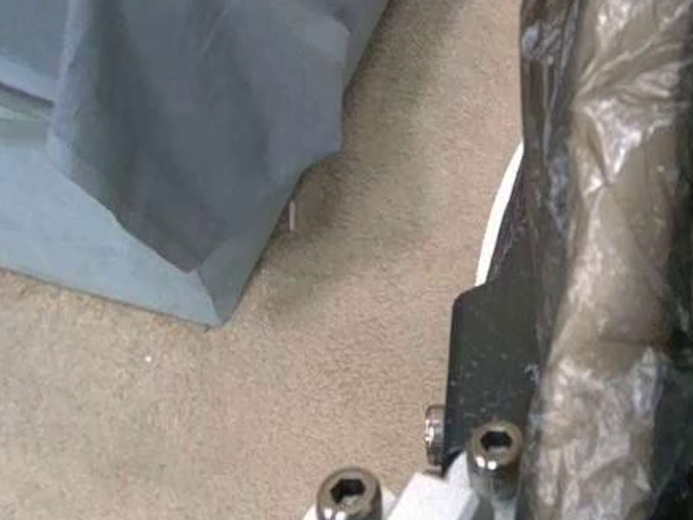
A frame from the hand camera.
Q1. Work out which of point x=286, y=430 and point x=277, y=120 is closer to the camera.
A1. point x=277, y=120

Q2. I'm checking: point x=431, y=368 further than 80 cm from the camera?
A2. no

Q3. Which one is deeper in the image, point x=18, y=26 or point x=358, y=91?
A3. point x=358, y=91

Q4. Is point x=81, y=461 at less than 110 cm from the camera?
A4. yes

